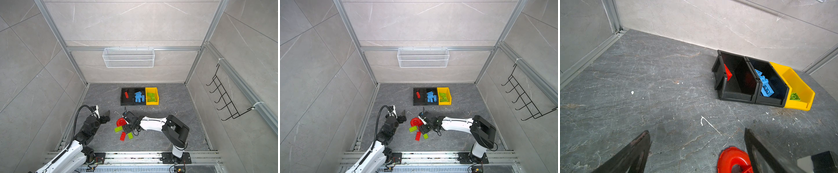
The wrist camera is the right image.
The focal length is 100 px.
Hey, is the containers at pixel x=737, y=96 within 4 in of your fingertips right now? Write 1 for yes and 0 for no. 0
